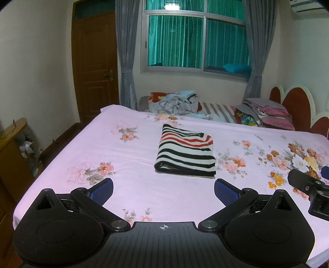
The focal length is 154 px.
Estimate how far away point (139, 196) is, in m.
0.431
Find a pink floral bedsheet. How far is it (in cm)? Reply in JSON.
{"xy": [123, 157], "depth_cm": 58.9}
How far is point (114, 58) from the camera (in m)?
1.942
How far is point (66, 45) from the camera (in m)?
1.794
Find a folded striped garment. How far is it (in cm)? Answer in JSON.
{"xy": [186, 153], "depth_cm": 56.4}
